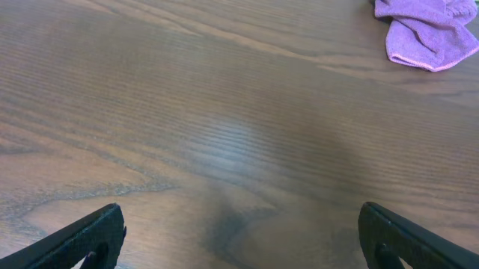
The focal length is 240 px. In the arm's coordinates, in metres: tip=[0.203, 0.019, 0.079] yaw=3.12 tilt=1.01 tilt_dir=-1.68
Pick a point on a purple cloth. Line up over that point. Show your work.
Purple cloth: pixel (431, 42)
Going straight down, the gripper lands at: (219, 252)
Error right in the image ≈ 0.268 m
Error up in the image ≈ 0.254 m
Image right, in the arm's axes = (cos(yaw), sin(yaw)) = (cos(3.12), sin(3.12)) = (-1.000, 0.022)
Image up, in the arm's axes = (-sin(yaw), cos(yaw)) = (-0.022, -1.000)
Move = error right × image right + error up × image up = 0.268 × (-1.000, 0.022) + 0.254 × (-0.022, -1.000) = (-0.274, -0.248) m
Target = tip + move = (0.203, 0.019) + (-0.274, -0.248) = (-0.071, -0.229) m
Distance to move = √((-0.274)² + (-0.248)²) = 0.370 m
Lined up before moving (within 0.02 m)? 0.370 ≥ 0.02, so no
